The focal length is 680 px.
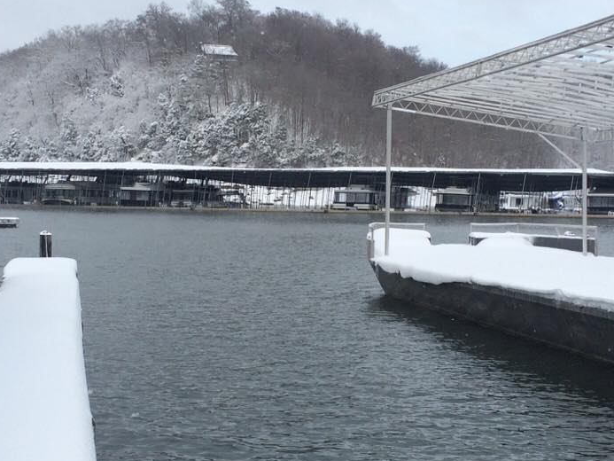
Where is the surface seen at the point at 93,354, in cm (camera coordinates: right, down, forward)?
(-475, 275, 1514)

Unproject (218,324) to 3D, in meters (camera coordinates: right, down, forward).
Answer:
(-2.47, 2.63, 18.94)

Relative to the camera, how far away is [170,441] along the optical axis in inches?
400

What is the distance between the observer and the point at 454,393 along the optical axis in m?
13.0

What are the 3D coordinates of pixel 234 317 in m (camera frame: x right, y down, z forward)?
(-2.13, 2.56, 19.96)

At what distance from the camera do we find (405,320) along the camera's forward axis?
20012 mm

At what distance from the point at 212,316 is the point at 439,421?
33.3 ft

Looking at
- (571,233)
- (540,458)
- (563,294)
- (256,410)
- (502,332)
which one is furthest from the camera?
(571,233)

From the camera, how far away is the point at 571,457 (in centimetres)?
1002

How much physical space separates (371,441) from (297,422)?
1377 millimetres

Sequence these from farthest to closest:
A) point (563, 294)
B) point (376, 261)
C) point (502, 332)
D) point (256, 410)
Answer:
point (376, 261), point (502, 332), point (563, 294), point (256, 410)

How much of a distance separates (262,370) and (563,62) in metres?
10.9

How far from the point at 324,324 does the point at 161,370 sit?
6.43 m

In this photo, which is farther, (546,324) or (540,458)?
(546,324)

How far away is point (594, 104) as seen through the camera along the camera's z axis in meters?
21.7

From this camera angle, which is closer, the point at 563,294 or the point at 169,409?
the point at 169,409

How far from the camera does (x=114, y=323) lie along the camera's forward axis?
61.9 ft

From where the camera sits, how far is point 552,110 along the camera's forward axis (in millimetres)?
23613

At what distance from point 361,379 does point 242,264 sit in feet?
67.9

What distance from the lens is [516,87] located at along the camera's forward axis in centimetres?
2057

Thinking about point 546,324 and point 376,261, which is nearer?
point 546,324

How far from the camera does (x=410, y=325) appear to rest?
19.3 meters

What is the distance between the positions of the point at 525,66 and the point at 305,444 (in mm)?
11837
